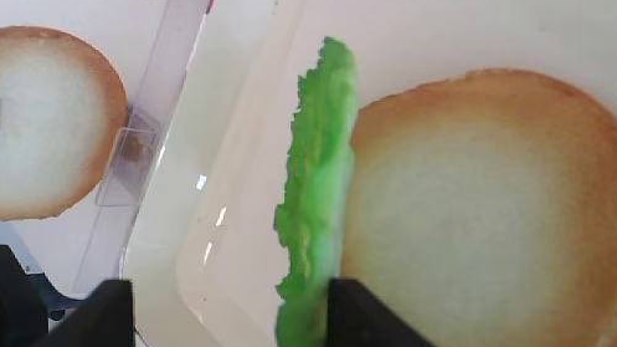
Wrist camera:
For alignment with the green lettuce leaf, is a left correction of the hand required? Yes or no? No.
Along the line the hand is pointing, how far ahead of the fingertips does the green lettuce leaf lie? 0.9 cm.
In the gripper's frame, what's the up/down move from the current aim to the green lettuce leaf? Up: 1.8 cm.
